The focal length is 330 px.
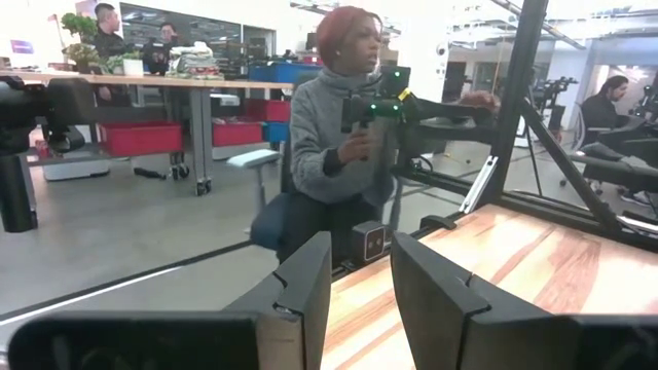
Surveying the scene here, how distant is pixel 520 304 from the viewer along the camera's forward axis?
62 millimetres

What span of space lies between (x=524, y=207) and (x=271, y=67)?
9.474 feet

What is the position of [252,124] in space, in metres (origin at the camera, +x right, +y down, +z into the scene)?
(-0.705, -0.561, 3.027)

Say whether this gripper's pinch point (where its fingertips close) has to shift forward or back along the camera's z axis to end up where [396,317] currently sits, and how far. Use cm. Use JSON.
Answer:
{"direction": "forward", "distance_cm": 26.6}

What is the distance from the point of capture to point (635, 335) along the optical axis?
3.6 centimetres

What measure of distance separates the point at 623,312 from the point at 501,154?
0.393 m

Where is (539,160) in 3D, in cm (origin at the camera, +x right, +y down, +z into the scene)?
(51.8, -6.4, 82.2)

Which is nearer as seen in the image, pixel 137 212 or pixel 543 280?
pixel 543 280

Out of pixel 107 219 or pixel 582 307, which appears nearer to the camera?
pixel 582 307

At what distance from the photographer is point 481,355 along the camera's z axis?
55mm

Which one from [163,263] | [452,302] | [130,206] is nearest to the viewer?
[452,302]

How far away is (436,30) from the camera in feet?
12.563

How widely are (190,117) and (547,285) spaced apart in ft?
8.920

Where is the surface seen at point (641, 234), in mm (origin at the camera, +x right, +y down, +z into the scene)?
(553, 85, 589)

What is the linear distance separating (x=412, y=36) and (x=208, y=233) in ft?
10.499

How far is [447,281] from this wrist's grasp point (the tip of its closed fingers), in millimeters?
41

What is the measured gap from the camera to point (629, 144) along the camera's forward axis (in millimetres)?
504

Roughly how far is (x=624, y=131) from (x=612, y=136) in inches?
0.63

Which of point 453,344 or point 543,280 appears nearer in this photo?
point 453,344

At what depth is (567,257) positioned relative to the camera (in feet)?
1.768

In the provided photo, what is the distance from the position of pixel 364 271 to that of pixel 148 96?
270.9 centimetres

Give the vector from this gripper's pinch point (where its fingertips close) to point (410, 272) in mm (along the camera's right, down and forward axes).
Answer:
(10, 4, -23)

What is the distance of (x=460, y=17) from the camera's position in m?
3.781

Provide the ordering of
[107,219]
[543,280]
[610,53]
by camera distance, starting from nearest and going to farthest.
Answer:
1. [543,280]
2. [107,219]
3. [610,53]

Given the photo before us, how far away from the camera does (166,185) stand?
2949 millimetres

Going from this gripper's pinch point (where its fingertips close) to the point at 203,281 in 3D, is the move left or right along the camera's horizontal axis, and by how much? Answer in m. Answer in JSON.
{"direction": "left", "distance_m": 0.632}

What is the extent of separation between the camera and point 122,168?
3312 millimetres
